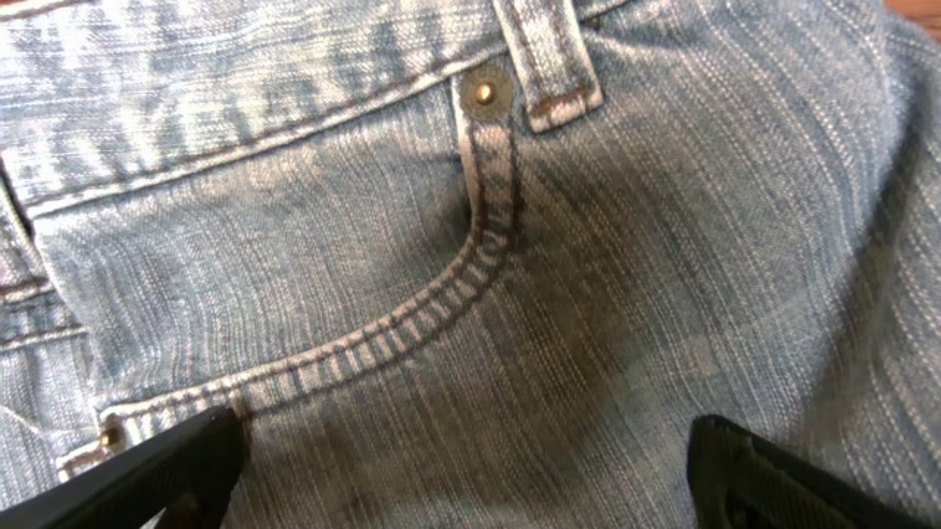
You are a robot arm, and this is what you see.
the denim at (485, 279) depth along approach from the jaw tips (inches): 1
